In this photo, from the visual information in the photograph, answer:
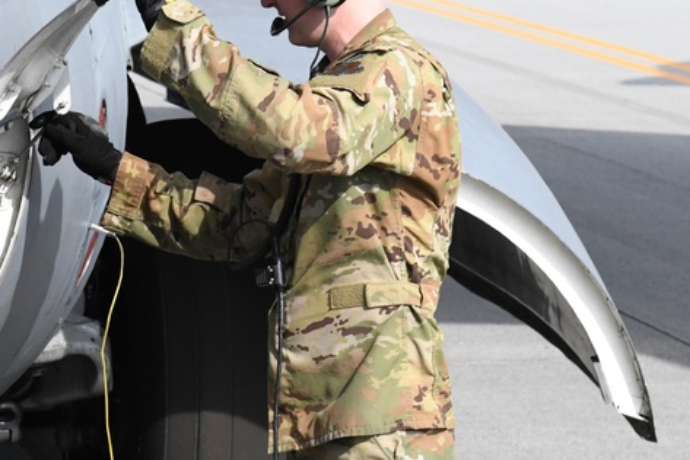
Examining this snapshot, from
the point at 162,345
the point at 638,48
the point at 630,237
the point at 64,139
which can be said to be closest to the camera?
the point at 64,139

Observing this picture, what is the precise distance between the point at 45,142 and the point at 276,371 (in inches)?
24.7

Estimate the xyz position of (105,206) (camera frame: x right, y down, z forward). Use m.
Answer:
(-0.50, -0.05, 7.71)

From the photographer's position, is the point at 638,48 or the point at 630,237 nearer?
the point at 630,237

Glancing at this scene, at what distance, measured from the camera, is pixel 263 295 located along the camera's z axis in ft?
32.2

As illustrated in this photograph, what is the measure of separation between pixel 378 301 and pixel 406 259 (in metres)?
0.17

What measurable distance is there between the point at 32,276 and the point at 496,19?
28246 mm

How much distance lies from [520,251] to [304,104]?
2.93 meters

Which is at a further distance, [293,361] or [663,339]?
[663,339]

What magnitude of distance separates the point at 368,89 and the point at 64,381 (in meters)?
2.32

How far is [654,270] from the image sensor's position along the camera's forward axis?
18220 mm

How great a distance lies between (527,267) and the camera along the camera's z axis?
9.73 metres

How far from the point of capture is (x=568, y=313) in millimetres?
9612

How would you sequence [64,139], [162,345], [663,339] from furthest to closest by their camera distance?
[663,339]
[162,345]
[64,139]

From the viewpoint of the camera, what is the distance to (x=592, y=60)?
103ft

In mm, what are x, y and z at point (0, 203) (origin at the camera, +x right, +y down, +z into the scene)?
(-639, -49, 6874)

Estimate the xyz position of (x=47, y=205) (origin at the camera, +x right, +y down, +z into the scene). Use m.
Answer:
(-0.58, -0.05, 7.16)

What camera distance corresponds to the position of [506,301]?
10321mm

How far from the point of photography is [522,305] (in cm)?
1012

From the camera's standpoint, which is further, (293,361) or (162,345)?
(162,345)

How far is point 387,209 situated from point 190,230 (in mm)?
623

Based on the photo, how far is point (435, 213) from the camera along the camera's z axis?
739cm

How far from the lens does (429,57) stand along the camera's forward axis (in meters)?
7.31
